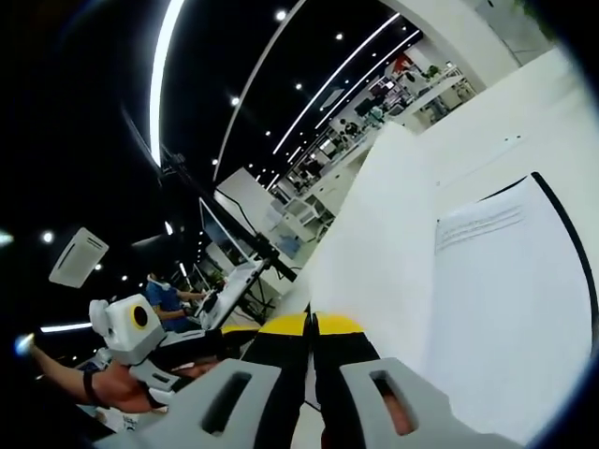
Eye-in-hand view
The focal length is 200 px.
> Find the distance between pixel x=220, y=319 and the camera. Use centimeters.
44 centimetres
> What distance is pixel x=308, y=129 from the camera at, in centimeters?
564 centimetres
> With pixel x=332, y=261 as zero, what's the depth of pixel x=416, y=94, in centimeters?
240 centimetres
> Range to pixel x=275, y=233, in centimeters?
448 centimetres
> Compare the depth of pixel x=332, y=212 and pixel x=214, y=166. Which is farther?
Pixel x=214, y=166
